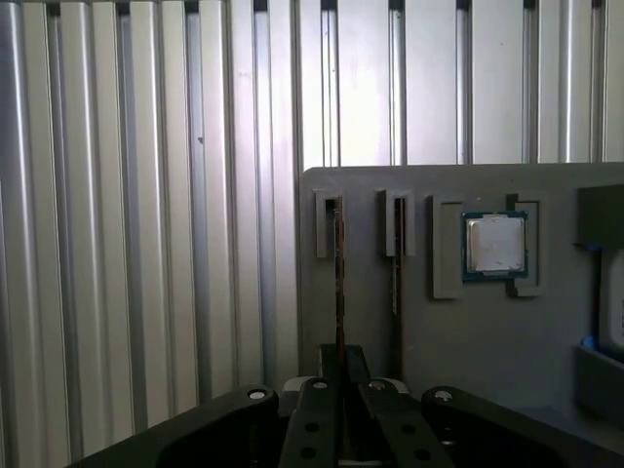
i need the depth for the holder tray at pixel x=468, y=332 224 millimeters.
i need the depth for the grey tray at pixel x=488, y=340 224 millimeters.
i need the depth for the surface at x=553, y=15 223 millimeters.
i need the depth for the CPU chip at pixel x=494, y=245 209 millimeters.
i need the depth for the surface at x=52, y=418 231 millimeters.
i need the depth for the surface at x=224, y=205 226 millimeters.
